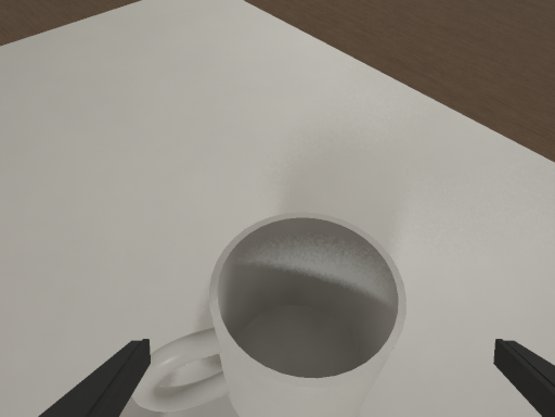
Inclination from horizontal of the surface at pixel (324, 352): 0°
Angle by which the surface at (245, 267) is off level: 90°
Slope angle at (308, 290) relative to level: 90°
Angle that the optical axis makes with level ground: 49°
